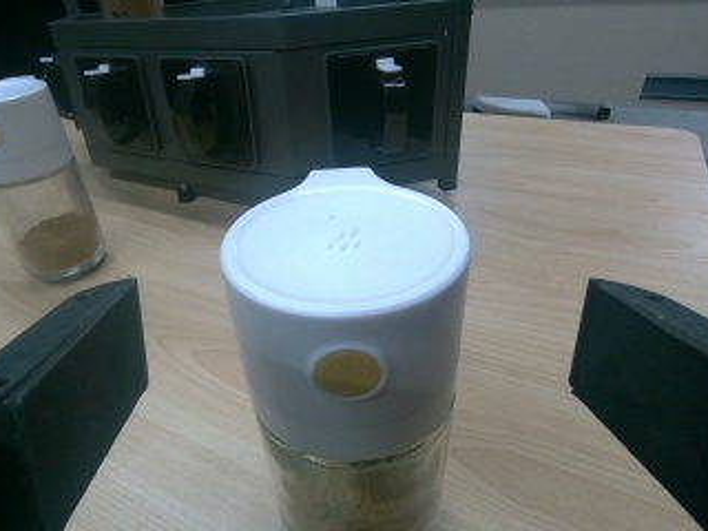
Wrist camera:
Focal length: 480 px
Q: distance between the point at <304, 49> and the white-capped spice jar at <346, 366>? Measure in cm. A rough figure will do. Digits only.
27
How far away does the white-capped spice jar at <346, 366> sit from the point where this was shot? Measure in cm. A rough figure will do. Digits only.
10
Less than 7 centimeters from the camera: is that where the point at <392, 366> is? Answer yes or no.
no
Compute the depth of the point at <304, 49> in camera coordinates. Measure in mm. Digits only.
317
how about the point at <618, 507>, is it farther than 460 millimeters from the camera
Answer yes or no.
no
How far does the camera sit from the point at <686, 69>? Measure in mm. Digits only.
1427
